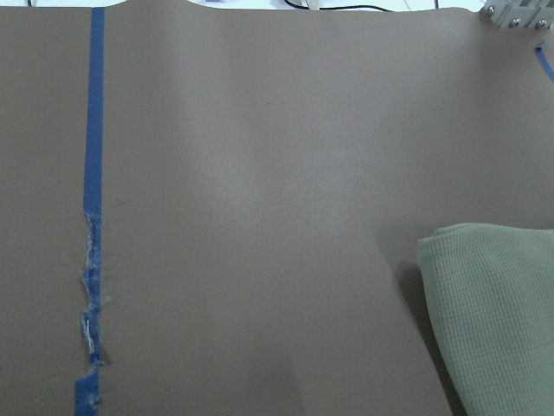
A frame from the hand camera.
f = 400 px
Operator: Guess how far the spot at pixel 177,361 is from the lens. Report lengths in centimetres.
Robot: 20.0 centimetres
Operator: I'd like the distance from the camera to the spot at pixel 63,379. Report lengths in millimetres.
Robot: 188 millimetres
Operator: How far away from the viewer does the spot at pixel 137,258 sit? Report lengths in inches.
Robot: 8.8 inches
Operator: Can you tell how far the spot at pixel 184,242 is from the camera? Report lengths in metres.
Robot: 0.233 metres
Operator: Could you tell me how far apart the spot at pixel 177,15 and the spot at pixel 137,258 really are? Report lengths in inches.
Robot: 8.7 inches
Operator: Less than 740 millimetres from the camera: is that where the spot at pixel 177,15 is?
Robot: yep
